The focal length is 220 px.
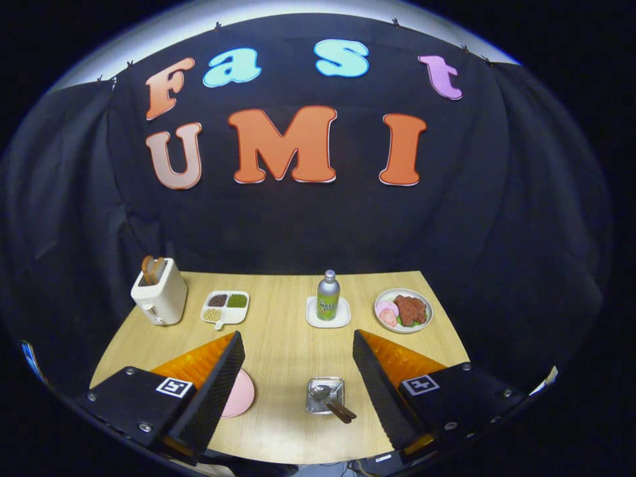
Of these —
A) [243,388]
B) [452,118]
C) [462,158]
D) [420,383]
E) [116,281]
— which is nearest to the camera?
[420,383]

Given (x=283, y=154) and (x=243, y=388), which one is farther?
(x=283, y=154)

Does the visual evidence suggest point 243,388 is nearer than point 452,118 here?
Yes

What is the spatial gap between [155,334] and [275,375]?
16.62 inches

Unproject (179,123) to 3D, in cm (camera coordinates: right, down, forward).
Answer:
(-50.4, -51.3, 58.3)

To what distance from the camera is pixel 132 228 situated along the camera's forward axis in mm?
805

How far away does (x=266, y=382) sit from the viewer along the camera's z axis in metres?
0.399

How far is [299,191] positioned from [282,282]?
0.384m

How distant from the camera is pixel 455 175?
0.695 meters

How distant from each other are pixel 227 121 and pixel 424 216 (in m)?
0.837

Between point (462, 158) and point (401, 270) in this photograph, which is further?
point (401, 270)

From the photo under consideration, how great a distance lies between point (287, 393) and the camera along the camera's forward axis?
14.65 inches

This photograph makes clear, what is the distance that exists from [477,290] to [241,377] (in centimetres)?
101.9

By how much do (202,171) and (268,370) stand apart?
2.581 feet

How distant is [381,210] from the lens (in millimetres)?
782

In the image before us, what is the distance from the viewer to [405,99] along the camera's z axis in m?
0.556

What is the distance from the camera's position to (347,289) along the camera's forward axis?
74.0 centimetres

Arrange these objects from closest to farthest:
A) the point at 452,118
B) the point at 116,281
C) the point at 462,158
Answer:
the point at 452,118
the point at 462,158
the point at 116,281

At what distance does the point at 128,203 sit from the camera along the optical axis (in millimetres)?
750

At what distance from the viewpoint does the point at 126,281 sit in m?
0.781

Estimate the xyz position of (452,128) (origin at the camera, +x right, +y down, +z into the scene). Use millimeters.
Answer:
(521, -480, 595)

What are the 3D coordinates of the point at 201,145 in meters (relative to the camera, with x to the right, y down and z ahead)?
(-0.411, -0.397, 0.639)

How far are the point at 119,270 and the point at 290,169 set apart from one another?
1.017 metres
